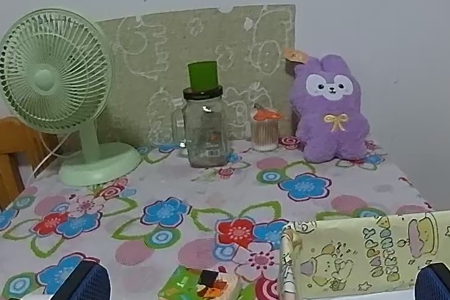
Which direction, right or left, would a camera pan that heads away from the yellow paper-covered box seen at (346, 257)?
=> Left.
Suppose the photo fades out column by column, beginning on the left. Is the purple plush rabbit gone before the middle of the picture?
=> No.
